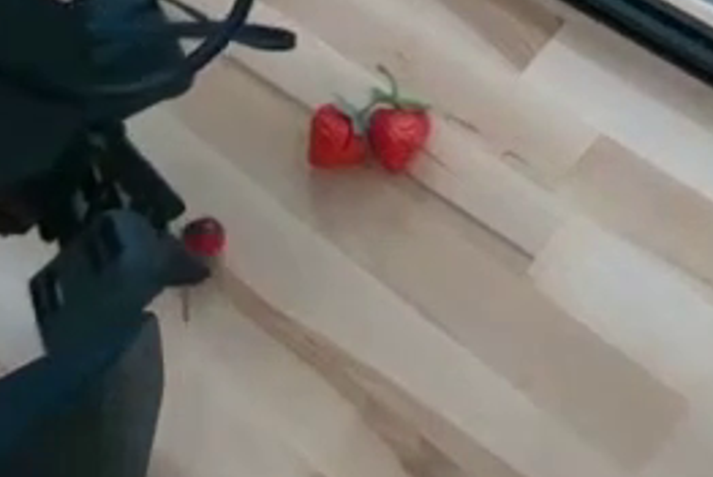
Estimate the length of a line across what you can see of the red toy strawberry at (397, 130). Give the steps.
Actual size ≈ 3.5 cm
Edges: (371, 106), (421, 152)
Apparent size = √((421 − 371)² + (152 − 106)²) = 68 px
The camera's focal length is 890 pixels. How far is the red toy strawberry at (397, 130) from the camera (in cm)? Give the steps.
Distance from the camera = focal length × actual size / apparent size = 890 × 3.5 / 68 = 45.8 cm
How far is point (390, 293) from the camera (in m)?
0.45
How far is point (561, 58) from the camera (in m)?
0.48
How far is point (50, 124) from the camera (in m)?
0.28
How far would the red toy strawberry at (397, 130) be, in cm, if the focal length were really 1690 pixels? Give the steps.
Distance from the camera = focal length × actual size / apparent size = 1690 × 3.5 / 68 = 87.0 cm
